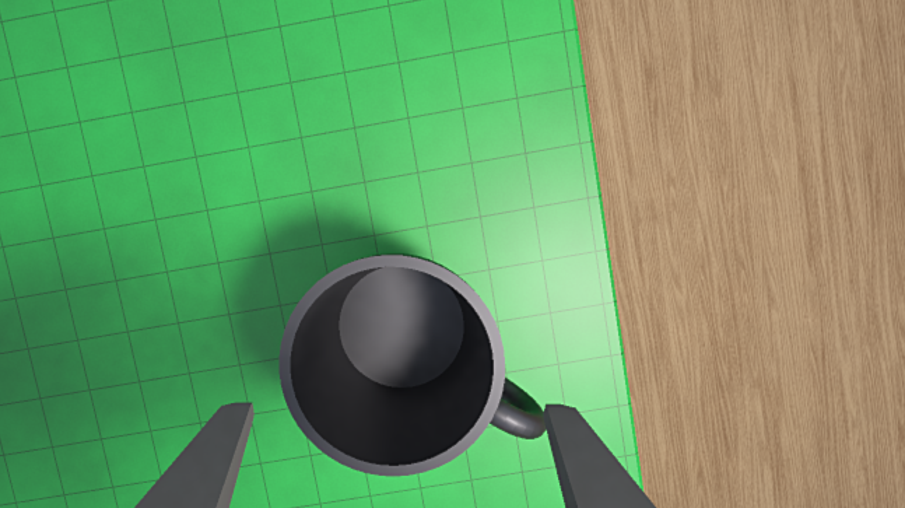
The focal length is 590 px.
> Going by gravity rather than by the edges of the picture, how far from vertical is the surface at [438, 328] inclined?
90 degrees.
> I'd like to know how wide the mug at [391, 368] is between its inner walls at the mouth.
0.07 m.
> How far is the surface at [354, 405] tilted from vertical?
6 degrees.
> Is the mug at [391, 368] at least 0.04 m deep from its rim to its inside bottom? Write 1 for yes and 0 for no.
1
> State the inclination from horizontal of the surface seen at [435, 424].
85 degrees.
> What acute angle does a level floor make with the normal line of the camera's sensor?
85 degrees.
